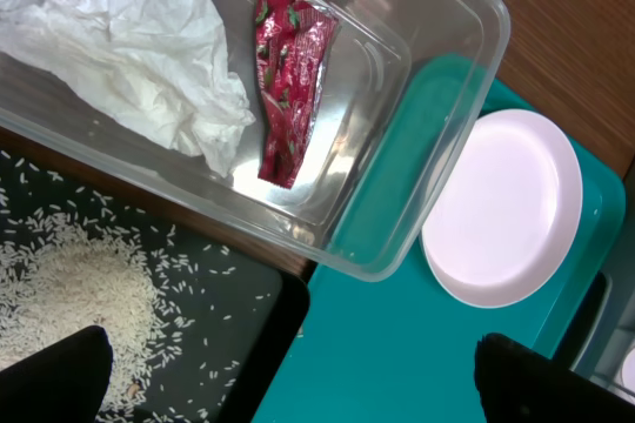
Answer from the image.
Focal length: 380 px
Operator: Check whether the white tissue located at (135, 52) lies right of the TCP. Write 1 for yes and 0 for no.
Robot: 0
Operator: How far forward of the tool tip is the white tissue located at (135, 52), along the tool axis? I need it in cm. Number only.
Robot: 18.1
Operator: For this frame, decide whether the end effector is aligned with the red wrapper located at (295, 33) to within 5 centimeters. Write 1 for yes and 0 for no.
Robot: 0
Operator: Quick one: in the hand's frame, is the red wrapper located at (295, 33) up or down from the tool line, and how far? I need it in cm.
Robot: 6.8 up
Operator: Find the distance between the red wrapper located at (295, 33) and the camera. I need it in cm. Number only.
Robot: 25.6
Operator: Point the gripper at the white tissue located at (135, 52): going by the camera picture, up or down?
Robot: up
